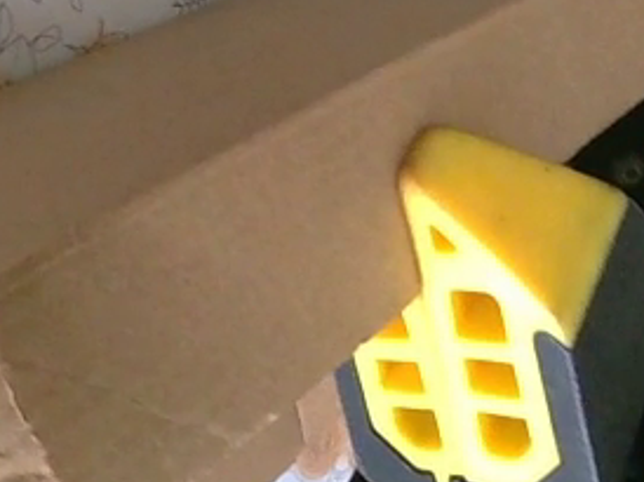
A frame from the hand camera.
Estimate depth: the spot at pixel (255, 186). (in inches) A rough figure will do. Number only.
5
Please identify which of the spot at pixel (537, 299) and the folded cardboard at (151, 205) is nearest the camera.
folded cardboard at (151, 205)
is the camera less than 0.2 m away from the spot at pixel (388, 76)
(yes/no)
Yes.
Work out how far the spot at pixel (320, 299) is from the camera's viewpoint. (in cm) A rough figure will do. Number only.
14
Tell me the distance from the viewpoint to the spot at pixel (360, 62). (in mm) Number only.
161
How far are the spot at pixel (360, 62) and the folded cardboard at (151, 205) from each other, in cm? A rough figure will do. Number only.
6
